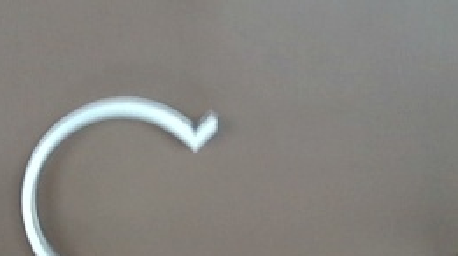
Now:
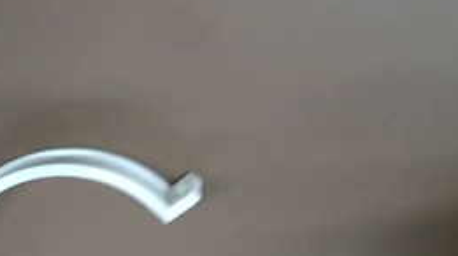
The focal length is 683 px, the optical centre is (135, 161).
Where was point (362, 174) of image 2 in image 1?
[340, 104]
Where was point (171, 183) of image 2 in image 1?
[194, 120]
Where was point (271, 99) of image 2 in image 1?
[262, 49]
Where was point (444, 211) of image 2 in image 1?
[411, 131]
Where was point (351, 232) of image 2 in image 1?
[341, 154]
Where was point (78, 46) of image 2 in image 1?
[118, 20]
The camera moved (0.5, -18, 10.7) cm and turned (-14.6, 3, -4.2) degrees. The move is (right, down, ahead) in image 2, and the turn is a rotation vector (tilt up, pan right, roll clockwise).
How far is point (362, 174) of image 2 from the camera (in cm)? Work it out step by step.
In image 1: (340, 104)
Lens distortion: small
With the camera's turn undone = (340, 104) rotated by (14.6, -3, 4.2) degrees = (321, -62)
Parallax in y = -62 - 174 = -236 px
Pixels from centre = -62 - 161 = -223 px
Depth = (focal length * move down - pixels from centre * move ahead) / parallax = (683 * (-18) - (-223) * 10.7) / (-236) = (-12294 - (-2386.1)) / (-236) = -9907.9 / (-236) = 42.0 cm
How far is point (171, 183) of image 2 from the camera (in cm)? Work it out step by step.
In image 1: (194, 120)
Lens distortion: small
With the camera's turn undone = (194, 120) rotated by (14.6, -3, 4.2) degrees = (170, -57)
Parallax in y = -57 - 183 = -240 px
Pixels from centre = -57 - 161 = -218 px
Depth = (focal length * move down - pixels from centre * move ahead) / parallax = (683 * (-18) - (-218) * 10.7) / (-240) = (-12294 - (-2332.6)) / (-240) = -9961.4 / (-240) = 41.5 cm
